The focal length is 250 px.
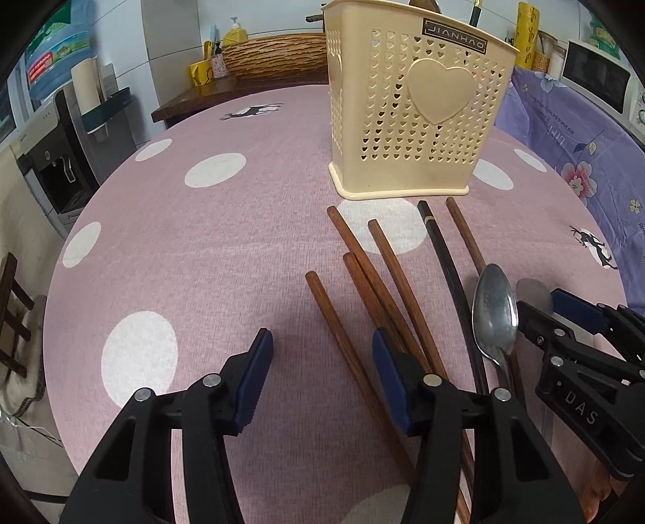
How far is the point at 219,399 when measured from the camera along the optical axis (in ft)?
0.22

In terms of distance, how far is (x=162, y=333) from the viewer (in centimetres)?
12.7

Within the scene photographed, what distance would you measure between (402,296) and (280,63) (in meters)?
0.68

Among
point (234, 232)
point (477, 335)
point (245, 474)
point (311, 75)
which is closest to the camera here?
point (245, 474)

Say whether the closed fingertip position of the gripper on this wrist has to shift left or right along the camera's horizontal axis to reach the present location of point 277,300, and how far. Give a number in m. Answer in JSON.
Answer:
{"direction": "left", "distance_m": 0.027}

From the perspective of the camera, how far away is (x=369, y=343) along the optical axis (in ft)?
0.41

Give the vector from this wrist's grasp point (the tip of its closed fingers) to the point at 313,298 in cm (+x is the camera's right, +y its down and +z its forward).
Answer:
(-0.6, -1.9, 1.2)

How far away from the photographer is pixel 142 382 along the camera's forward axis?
0.352ft

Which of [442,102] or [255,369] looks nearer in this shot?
[255,369]

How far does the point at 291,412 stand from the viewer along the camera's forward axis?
10.5cm

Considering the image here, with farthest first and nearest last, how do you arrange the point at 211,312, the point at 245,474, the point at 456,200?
the point at 456,200 > the point at 211,312 > the point at 245,474

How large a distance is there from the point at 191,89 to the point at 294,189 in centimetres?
88.8

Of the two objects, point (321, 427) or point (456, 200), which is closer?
point (321, 427)

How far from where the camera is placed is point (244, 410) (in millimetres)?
67

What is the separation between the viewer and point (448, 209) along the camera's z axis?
19.0 cm

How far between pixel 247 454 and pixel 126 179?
36.1 cm

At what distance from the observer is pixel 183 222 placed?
18.5 centimetres

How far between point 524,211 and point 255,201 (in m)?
0.28

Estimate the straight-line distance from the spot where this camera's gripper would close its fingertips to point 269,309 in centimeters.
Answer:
3.4

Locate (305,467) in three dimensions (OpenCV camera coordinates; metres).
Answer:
(-0.008, 0.092, 0.088)

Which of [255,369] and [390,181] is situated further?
[390,181]

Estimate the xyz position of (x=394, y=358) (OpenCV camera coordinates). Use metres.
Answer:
(0.027, 0.034, 0.088)

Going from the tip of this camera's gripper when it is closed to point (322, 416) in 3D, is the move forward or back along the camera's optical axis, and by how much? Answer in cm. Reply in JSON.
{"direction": "back", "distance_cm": 2.6}

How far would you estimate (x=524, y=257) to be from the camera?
0.525 feet

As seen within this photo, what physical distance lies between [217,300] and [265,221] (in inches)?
2.82

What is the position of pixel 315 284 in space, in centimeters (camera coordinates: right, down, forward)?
(-0.5, 0.8, 14.6)

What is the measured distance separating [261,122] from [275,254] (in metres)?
0.27
